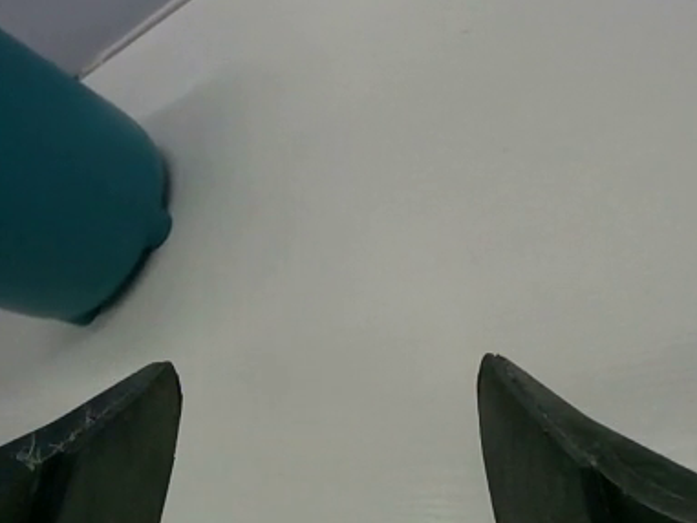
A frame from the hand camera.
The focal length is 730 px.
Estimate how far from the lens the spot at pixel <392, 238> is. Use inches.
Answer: 17 inches from the camera.
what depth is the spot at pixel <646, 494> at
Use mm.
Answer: Close to 78 millimetres.
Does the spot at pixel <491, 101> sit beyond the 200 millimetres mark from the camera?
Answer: Yes.
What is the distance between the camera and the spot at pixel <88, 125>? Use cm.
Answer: Estimated at 58 centimetres.
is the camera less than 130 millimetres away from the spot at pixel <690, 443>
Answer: No.
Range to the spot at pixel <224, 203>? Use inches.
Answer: That's 23 inches.
